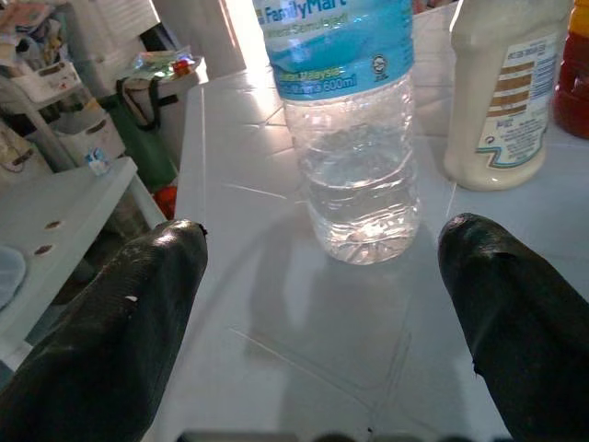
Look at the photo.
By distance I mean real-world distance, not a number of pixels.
Next, the distance between the spot at pixel <427, 381> and the spot at pixel <357, 198>. Answer: 8.3 cm.
depth from camera for the spot at pixel <383, 404> Answer: 14.5 cm.
The spot at pixel <553, 358>: less than 3 cm from camera? Reply YES or NO. Answer: NO.
Depth of the spot at pixel <544, 66> from the viewer? Answer: 17.9 cm.
From where the camera stands, is the spot at pixel <427, 381> or the spot at pixel <401, 166> closer? Answer: The spot at pixel <427, 381>.
Is the gap between the camera and the spot at pixel <290, 90> smaller than 10 cm? Reply YES or NO. Answer: NO.
Tell me the distance between the spot at pixel <383, 404> and the spot at pixel <401, 166>. Answer: 10.4 cm.
